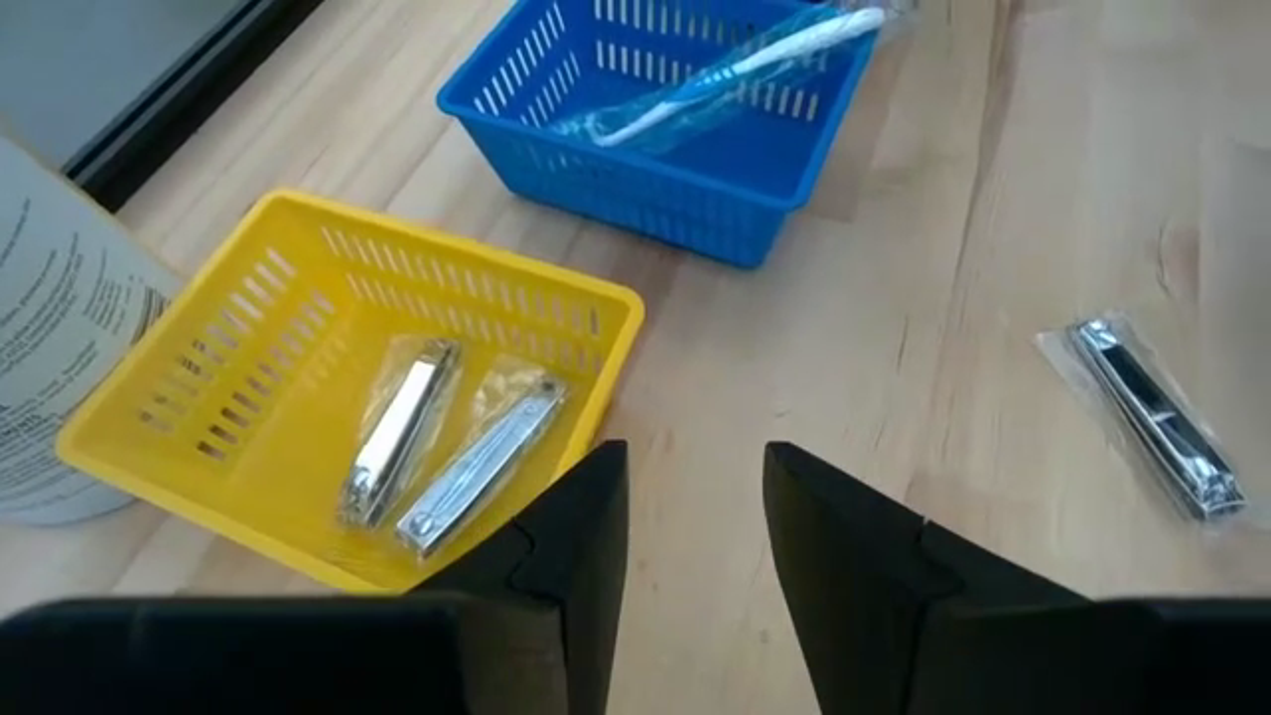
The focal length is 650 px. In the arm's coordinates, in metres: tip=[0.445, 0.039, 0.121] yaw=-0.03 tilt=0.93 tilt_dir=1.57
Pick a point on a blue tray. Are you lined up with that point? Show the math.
Blue tray: at (592, 155)
Spot straight below the gripper: (688, 623)
Offset right in the picture ~ -0.030 m
Offset up in the picture ~ 0.154 m
Picture right, in the arm's axes = (cos(yaw), sin(yaw)) = (cos(-0.03), sin(-0.03)) = (1.000, -0.030)
Picture up, in the arm's axes = (-sin(yaw), cos(yaw)) = (0.030, 1.000)
Move = offset right * picture right + offset up * picture up = -0.030 * (1.000, -0.030) + 0.154 * (0.030, 1.000) = (-0.025, 0.155) m
Target = tip + move = (0.445, 0.039) + (-0.025, 0.155) = (0.420, 0.194) m
Distance to move = sqrt((-0.025)**2 + 0.155**2) = 0.157 m
Lined up (within 0.02 m)? 0.157 >= 0.02, so no
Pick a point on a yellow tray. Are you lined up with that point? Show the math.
Yellow tray: at (161, 398)
Spot straight below the gripper: (688, 623)
Offset right in the picture ~ -0.176 m
Offset up in the picture ~ 0.065 m
Picture right, in the arm's axes = (cos(yaw), sin(yaw)) = (cos(-0.03), sin(-0.03)) = (1.000, -0.030)
Picture up, in the arm's axes = (-sin(yaw), cos(yaw)) = (0.030, 1.000)
Move = offset right * picture right + offset up * picture up = -0.176 * (1.000, -0.030) + 0.065 * (0.030, 1.000) = (-0.174, 0.070) m
Target = tip + move = (0.445, 0.039) + (-0.174, 0.070) = (0.271, 0.109) m
Distance to move = sqrt((-0.174)**2 + 0.070**2) = 0.188 m
Lined up (within 0.02 m)? 0.188 >= 0.02, so no
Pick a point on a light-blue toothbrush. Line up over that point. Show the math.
Light-blue toothbrush: at (735, 72)
Spot straight below the gripper: (688, 623)
Offset right in the picture ~ 0.029 m
Offset up in the picture ~ 0.209 m
Picture right, in the arm's axes = (cos(yaw), sin(yaw)) = (cos(-0.03), sin(-0.03)) = (1.000, -0.030)
Picture up, in the arm's axes = (-sin(yaw), cos(yaw)) = (0.030, 1.000)
Move = offset right * picture right + offset up * picture up = 0.029 * (1.000, -0.030) + 0.209 * (0.030, 1.000) = (0.035, 0.208) m
Target = tip + move = (0.445, 0.039) + (0.035, 0.208) = (0.480, 0.247) m
Distance to move = sqrt(0.035**2 + 0.208**2) = 0.211 m
Already lined up (within 0.02 m)? 0.211 >= 0.02, so no
